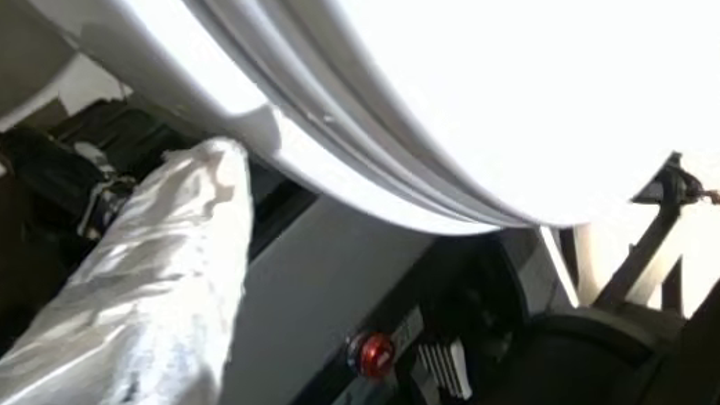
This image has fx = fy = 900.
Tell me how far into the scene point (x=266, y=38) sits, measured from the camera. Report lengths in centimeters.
16.5 cm
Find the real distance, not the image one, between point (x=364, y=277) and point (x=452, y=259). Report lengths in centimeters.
9.6 cm
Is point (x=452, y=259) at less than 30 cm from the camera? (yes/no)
No
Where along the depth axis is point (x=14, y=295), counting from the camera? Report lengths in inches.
24.7 in
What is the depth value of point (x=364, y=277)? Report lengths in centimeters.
50.8 cm
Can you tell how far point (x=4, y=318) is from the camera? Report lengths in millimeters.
623 mm
